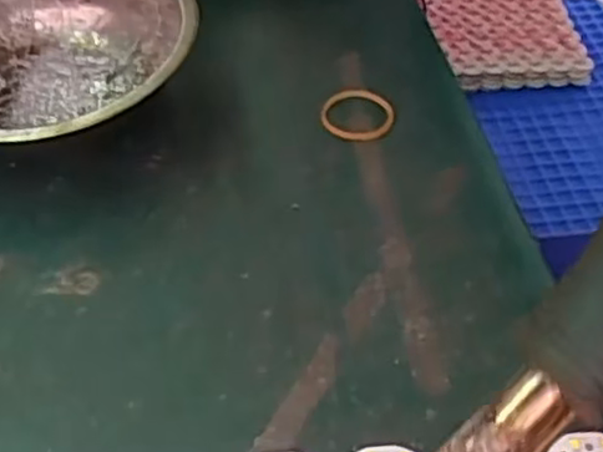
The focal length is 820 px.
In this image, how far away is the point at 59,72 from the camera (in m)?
0.379

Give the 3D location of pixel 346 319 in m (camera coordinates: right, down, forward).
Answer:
(0.016, 0.032, 0.288)

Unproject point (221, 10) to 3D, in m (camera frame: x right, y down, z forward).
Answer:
(-0.043, -0.114, 0.432)

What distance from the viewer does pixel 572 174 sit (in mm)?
1032

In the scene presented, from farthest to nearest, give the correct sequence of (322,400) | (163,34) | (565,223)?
(565,223) → (163,34) → (322,400)

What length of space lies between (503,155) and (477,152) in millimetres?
734

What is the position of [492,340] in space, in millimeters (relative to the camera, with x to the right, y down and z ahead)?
(64, 38, 281)

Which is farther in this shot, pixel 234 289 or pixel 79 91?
pixel 79 91

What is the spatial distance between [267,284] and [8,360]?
0.302ft

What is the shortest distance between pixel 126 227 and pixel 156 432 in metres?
0.092

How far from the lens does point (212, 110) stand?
369 mm

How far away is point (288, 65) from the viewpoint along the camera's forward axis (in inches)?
15.42

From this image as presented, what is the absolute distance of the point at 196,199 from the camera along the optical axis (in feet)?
1.079

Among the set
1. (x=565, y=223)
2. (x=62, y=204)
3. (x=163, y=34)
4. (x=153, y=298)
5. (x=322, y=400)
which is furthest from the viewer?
(x=565, y=223)

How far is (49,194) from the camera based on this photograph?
0.332 metres

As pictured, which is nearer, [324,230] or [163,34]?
[324,230]

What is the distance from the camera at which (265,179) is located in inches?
13.18

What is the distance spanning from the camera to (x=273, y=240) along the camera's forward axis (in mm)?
312

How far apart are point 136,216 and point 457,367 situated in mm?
136

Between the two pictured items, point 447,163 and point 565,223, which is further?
point 565,223

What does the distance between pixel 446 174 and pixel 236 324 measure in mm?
111

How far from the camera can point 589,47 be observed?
1183 millimetres

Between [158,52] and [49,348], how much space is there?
0.154 metres
